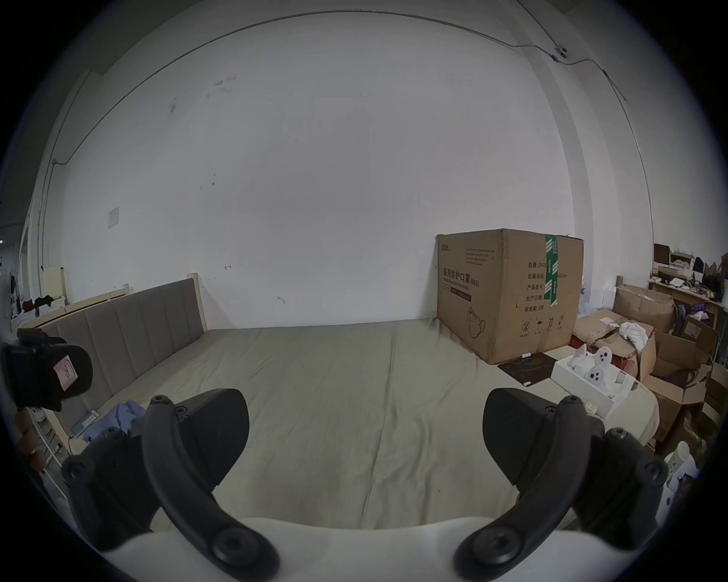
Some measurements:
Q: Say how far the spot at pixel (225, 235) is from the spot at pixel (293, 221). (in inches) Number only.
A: 17.7
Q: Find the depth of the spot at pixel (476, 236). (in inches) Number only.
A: 30.6
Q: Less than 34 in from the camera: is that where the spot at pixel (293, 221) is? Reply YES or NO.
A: NO
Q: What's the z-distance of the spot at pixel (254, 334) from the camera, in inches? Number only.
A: 43.3
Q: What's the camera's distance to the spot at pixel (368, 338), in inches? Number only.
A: 39.9
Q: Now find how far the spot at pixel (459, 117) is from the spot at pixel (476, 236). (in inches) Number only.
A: 37.7
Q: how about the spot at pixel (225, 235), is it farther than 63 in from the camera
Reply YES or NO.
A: NO
